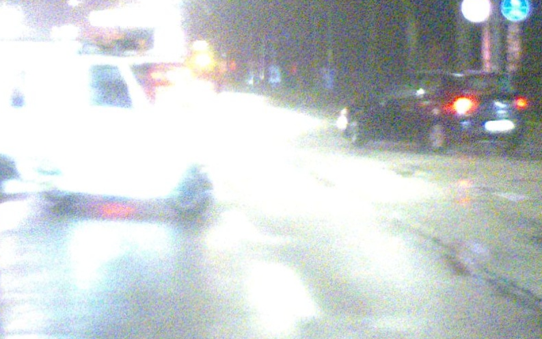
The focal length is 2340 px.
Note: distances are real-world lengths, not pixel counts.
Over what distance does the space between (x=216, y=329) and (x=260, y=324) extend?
0.32m

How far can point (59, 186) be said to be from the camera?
2399 centimetres

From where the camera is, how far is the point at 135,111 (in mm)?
22826

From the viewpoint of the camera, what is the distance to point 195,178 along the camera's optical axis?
2308 centimetres

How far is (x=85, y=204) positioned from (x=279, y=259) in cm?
569

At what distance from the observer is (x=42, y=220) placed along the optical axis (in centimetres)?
2360

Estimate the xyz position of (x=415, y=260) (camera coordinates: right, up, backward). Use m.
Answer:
(1.15, -0.72, -18.77)

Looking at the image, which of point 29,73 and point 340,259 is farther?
point 29,73

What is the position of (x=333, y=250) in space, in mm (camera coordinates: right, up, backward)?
(510, -657, -19202)

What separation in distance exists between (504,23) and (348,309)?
1523 inches

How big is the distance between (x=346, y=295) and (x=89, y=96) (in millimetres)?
8290

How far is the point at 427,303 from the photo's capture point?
1522cm

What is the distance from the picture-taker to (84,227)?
76.0 ft

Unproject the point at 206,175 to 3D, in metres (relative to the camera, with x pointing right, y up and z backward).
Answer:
(-0.64, -0.06, -23.21)

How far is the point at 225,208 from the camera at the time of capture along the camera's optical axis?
2344 centimetres

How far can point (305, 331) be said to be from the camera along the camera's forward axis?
44.9 ft

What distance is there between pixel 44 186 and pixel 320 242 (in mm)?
5192

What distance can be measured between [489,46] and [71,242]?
3076 centimetres

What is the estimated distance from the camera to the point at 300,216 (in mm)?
22781
